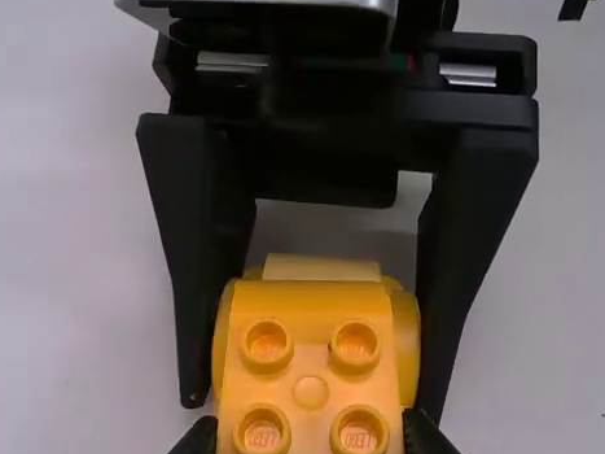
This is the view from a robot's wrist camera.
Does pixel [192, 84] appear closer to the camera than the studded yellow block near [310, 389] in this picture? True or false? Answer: False.
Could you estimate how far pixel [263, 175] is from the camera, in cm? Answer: 16.4 centimetres, roughly.
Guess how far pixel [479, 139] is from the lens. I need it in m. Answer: It's 0.119 metres away.
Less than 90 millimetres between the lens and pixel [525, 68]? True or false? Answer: False.
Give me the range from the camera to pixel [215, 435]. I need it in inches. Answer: Maybe 3.2 inches.
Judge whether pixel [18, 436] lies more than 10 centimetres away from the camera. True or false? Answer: True.
